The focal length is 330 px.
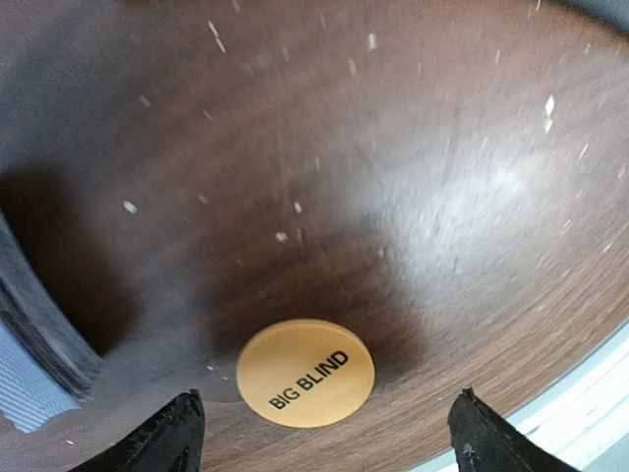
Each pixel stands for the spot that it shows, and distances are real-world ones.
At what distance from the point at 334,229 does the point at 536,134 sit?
7.6cm

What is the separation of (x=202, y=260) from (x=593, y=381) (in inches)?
8.12

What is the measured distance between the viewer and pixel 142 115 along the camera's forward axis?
0.266 feet

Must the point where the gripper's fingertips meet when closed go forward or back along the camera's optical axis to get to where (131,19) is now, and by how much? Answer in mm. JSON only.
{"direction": "back", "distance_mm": 22}

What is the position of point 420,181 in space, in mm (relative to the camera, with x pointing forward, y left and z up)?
(94, -28, 19)

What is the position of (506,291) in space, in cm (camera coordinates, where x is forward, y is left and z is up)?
(10.8, -6.7, -1.7)

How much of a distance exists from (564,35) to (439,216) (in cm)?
8.6

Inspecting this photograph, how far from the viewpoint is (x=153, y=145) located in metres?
0.084

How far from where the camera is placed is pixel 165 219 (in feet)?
0.299

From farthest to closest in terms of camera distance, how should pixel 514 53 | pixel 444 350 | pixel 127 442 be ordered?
pixel 444 350 > pixel 514 53 > pixel 127 442

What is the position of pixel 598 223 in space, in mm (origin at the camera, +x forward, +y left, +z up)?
(104, -113, 9)

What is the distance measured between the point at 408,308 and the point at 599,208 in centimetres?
9.1

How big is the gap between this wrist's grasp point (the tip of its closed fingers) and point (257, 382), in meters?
0.028

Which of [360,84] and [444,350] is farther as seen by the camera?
[444,350]

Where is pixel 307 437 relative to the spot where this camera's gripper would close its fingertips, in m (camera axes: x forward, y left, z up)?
(0.029, 0.008, -0.027)

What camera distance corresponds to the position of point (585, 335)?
122mm

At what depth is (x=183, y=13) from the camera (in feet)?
0.240

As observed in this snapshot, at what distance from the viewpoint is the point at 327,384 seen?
4.29 inches

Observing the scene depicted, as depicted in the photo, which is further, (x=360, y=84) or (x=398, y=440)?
(x=398, y=440)

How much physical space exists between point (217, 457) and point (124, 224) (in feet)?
0.358

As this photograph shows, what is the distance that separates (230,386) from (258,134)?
88mm

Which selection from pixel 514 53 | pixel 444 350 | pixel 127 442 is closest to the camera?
pixel 127 442

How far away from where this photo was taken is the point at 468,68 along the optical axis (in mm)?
84

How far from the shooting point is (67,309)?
0.097 m

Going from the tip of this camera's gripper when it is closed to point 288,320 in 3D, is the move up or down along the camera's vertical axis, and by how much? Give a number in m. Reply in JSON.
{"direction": "up", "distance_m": 0.028}

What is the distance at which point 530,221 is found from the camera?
0.101m

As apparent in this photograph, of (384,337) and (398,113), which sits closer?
(398,113)
